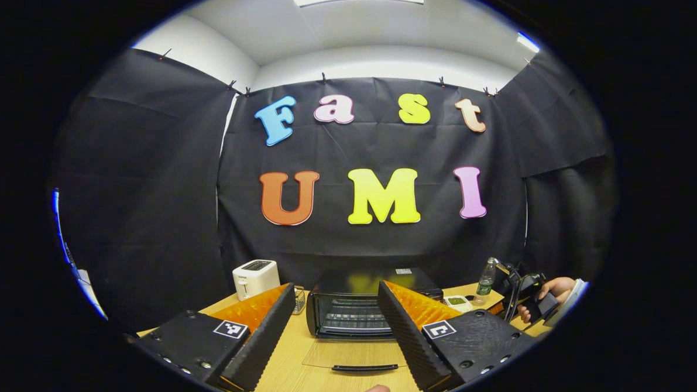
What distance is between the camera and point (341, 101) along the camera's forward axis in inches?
38.36

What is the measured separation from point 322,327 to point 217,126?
1179 mm

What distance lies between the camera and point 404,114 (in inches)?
36.90

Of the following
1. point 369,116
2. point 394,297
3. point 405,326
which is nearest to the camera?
point 405,326

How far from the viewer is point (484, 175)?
2.593 feet

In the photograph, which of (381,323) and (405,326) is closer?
(405,326)

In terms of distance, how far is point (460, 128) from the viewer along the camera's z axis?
2.772ft

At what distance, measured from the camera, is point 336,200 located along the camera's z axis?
86.3 cm

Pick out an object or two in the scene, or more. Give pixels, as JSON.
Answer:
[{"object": "wooden counter", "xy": [295, 375]}, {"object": "clear bottle", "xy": [486, 277]}]

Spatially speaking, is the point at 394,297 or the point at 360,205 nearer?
the point at 394,297

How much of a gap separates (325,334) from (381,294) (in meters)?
0.389

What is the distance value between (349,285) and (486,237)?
77.0cm

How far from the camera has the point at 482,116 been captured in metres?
0.832

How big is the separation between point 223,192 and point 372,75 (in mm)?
1255

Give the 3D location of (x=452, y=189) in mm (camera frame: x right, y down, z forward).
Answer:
(500, -39, 805)

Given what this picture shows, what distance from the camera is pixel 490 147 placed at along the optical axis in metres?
0.793

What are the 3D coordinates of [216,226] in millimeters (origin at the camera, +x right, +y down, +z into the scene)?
(-692, 172, 792)

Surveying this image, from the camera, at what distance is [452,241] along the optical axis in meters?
0.761
